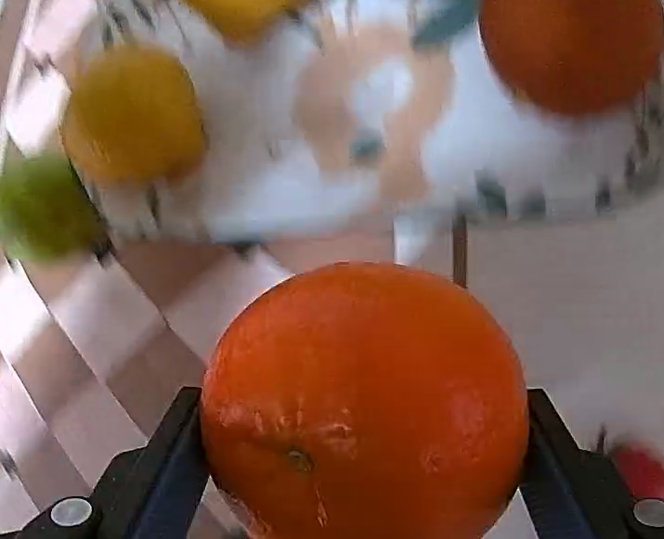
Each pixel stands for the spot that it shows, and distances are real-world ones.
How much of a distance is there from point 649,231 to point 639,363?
0.041 metres

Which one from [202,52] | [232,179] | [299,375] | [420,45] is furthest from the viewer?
[202,52]

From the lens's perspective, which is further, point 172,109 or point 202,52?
point 202,52

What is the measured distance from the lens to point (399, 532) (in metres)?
0.085

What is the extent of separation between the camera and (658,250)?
0.156 metres

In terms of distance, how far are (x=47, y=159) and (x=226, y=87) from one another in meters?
0.088

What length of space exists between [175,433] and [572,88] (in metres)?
0.117

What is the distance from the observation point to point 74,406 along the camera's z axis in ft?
0.844

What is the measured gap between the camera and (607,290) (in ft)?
0.532

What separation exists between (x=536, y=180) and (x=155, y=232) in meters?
0.136

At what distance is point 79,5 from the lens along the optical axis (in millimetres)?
304

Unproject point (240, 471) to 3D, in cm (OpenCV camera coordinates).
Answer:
(-1.6, 3.5, 9.5)

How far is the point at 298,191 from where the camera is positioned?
0.198m

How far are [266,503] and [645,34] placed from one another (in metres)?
0.136

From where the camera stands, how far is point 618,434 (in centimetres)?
15.5

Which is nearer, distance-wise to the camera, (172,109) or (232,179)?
(172,109)

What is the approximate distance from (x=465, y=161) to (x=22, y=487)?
0.286 meters

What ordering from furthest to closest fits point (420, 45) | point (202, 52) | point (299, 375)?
point (202, 52) → point (420, 45) → point (299, 375)

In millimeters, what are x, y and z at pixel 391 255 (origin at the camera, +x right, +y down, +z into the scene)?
(20, -5, 195)

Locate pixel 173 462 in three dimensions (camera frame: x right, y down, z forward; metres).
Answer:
(-0.028, 0.033, 0.093)

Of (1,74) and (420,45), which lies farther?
(1,74)

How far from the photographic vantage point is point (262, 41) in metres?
0.223

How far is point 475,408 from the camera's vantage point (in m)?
0.087
